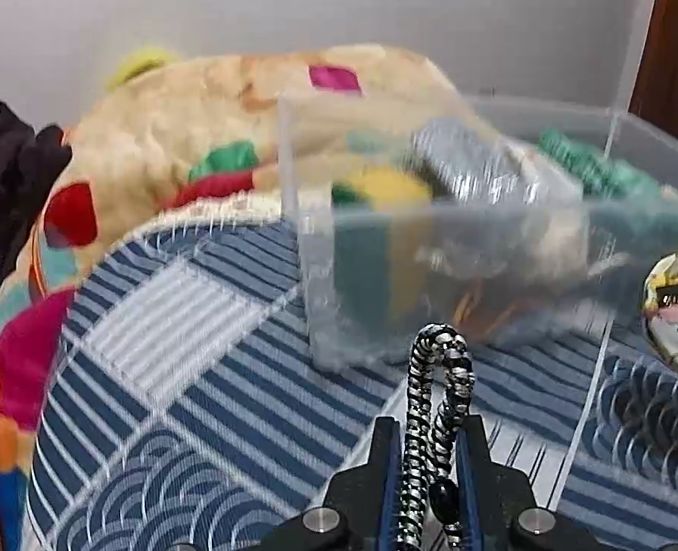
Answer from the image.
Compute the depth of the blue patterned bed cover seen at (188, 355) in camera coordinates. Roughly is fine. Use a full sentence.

In this image, the depth of the blue patterned bed cover seen at (188, 355) is roughly 0.20 meters.

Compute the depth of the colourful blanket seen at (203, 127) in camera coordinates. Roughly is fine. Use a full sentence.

In this image, the depth of the colourful blanket seen at (203, 127) is roughly 0.61 meters.

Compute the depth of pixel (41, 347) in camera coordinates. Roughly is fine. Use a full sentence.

In this image, the depth of pixel (41, 347) is roughly 0.38 meters.

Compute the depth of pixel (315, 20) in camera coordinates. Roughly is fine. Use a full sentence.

In this image, the depth of pixel (315, 20) is roughly 1.36 meters.

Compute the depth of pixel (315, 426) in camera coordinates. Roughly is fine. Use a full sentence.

In this image, the depth of pixel (315, 426) is roughly 0.17 meters.

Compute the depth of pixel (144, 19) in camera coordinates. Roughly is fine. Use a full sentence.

In this image, the depth of pixel (144, 19) is roughly 1.17 meters.

